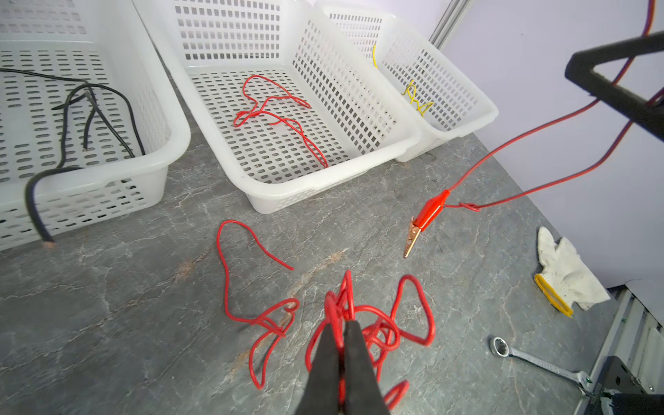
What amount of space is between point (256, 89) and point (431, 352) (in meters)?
0.45

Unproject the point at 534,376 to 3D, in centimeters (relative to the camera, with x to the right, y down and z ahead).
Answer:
(26.7, 21.7, 31.4)

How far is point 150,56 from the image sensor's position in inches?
8.83

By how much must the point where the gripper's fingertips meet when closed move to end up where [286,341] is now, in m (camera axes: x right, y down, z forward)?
(-0.050, 0.079, 0.142)

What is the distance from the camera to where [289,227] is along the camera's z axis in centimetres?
30.0

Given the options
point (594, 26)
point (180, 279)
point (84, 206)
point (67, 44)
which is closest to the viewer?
point (84, 206)

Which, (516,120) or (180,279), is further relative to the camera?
(516,120)

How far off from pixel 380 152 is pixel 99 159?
31.1cm

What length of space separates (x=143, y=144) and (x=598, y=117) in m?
0.81

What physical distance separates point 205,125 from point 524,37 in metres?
0.72

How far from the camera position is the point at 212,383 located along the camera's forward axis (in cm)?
20.2

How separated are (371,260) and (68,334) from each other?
0.29 metres

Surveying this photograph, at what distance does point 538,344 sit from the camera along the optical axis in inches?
13.51

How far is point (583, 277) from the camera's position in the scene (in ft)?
1.39

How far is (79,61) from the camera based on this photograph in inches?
12.21

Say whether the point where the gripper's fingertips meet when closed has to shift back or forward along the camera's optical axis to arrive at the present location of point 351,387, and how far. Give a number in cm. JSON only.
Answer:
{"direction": "back", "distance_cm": 3.1}

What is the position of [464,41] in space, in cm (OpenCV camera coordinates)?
(35.6, -42.5, 65.1)

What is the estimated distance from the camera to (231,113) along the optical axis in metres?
0.35

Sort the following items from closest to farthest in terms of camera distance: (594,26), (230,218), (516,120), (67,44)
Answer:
(230,218), (67,44), (594,26), (516,120)

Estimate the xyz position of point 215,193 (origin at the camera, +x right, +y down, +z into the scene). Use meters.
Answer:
(-0.150, -0.012, 0.288)

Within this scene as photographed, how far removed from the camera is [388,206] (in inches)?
14.86

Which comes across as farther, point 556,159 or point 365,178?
point 556,159

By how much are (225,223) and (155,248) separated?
0.223 feet

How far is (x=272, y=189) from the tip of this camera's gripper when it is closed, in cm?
12.9

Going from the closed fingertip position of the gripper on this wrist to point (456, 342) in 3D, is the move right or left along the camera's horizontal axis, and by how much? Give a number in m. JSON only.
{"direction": "right", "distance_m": 0.154}

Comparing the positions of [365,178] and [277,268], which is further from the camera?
[365,178]

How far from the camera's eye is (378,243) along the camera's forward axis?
1.098 ft
